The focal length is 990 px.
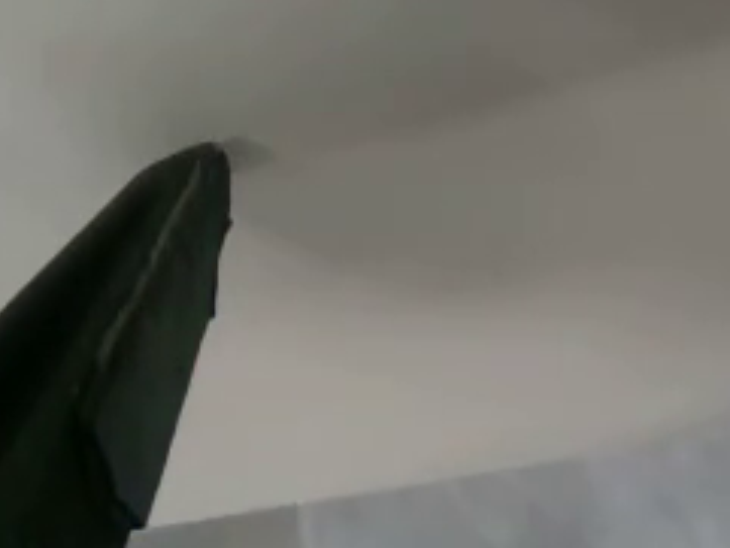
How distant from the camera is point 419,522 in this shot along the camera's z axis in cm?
91.9

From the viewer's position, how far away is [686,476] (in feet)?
2.41

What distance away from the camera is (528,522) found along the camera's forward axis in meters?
0.83

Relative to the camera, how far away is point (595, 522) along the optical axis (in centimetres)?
78.8

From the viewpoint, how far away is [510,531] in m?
0.85
